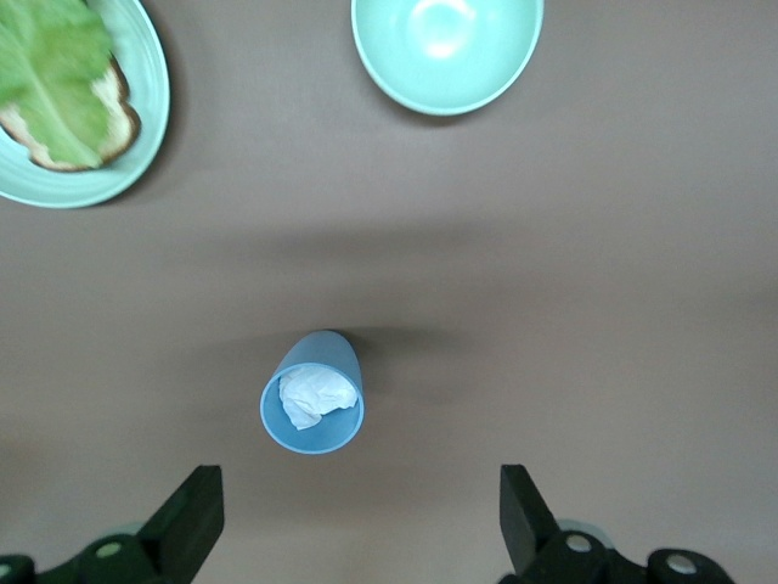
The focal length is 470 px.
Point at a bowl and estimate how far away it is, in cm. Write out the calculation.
Position in the image: (444, 57)
Opposite edges: (360, 57), (529, 57)
Span in the image = 529 - 360 = 169 px
Physical span ≈ 12.2 cm
Depth = focal length × physical span / span in the image = 470 × 12.2 / 169 = 33.9 cm
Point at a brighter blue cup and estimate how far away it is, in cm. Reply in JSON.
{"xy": [325, 347], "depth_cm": 39.8}
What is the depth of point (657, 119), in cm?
40.7
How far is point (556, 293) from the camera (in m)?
0.450
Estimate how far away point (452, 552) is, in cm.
54.0
